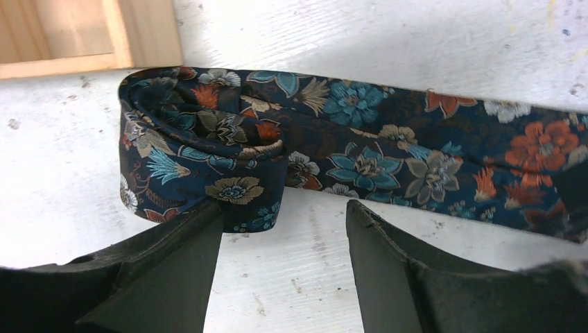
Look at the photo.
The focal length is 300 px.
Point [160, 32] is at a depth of 15 centimetres.
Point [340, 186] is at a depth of 18 centimetres.
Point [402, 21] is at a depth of 16 centimetres.
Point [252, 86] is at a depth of 17 centimetres.
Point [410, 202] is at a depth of 18 centimetres.
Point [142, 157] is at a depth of 14 centimetres.
